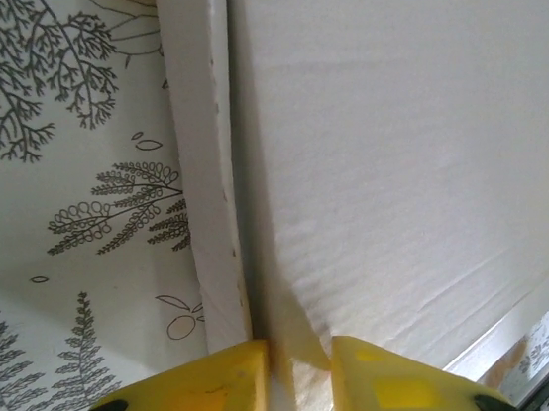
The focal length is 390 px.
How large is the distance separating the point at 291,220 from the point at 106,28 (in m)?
0.057

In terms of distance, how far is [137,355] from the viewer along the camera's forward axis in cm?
10.8

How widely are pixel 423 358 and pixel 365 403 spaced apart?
2.97 inches

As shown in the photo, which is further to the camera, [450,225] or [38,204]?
[450,225]

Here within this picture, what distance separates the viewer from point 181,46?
7.9cm

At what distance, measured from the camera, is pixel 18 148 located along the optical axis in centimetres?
8.1

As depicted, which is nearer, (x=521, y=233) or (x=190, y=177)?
(x=190, y=177)

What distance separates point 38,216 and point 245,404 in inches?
2.35

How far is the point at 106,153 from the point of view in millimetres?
91

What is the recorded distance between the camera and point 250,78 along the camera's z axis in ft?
0.249

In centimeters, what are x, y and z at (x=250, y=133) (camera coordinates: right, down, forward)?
(-0.5, -1.4, 7.7)

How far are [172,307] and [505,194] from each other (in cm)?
13.1

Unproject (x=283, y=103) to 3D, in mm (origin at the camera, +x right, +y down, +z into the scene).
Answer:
(2, -21, 80)

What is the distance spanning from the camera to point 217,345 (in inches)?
4.40

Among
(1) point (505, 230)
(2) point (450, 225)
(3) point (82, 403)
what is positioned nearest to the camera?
(3) point (82, 403)

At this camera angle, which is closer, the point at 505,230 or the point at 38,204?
the point at 38,204

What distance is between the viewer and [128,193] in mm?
96

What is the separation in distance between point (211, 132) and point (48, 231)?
4.4 centimetres

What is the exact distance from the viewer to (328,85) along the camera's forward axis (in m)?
0.087

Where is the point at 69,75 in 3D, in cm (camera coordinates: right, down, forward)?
(-4.3, -2.7, 8.3)

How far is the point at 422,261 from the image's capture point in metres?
0.118

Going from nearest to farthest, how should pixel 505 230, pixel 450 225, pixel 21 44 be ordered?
pixel 21 44 < pixel 450 225 < pixel 505 230

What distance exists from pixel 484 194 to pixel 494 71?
4.3 centimetres
